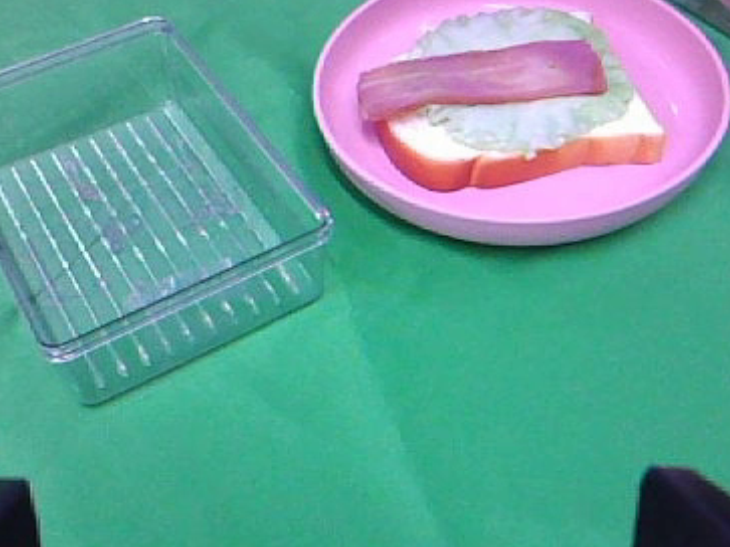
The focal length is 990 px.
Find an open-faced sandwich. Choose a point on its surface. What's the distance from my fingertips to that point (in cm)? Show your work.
Where the fingertips would meet: pixel (330, 542), depth ≈ 12.1 cm
Open-faced sandwich: pixel (507, 95), depth ≈ 50.6 cm
Forward = object depth − fingertip depth = 50.6 − 12.1 = 38.5 cm
Right of the fingertips ≈ 9.0 cm
Down from the fingertips ≈ -12.7 cm
Distance = √(forward² + right² + down²) = √(38.5² + 9.0² + (-12.7)²) = 41.5 cm
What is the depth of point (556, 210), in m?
0.486
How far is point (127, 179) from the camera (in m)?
0.524
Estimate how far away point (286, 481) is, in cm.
40.1
